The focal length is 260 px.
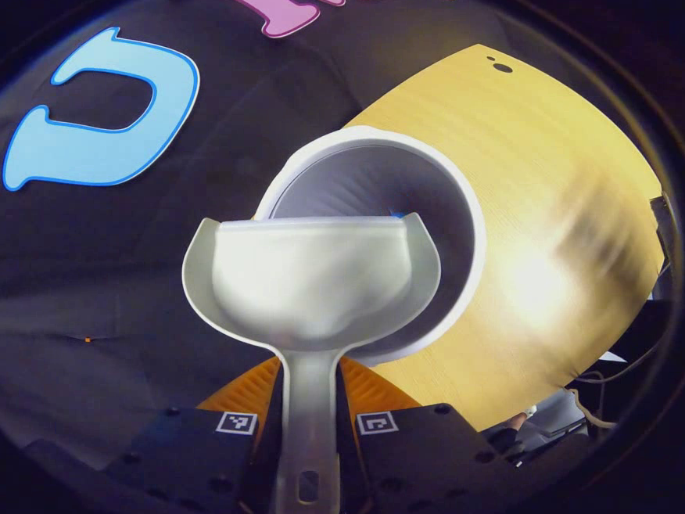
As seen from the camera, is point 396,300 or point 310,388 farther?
point 396,300

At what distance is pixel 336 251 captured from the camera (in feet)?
0.513

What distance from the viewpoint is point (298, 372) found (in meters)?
0.113

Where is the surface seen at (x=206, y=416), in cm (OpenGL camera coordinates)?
(-4.5, -6.3, -6.1)

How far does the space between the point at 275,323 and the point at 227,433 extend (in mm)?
94

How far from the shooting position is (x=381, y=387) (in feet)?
0.327

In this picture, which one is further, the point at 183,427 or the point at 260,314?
the point at 260,314

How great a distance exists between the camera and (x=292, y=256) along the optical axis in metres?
0.153

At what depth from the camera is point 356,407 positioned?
0.083 m

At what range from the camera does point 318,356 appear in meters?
0.125

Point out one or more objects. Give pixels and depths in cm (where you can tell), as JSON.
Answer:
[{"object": "grey dustpan", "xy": [310, 277], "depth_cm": 15.3}, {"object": "white ribbed bin", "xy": [463, 218]}]

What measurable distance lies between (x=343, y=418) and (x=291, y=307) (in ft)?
0.285

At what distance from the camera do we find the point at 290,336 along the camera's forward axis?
0.476 feet

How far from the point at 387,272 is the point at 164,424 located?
0.496ft

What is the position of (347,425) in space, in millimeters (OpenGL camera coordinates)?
(5, -69, -71)

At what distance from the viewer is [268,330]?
14.4 centimetres

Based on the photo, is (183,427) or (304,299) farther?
(304,299)

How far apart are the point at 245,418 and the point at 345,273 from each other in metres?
0.111
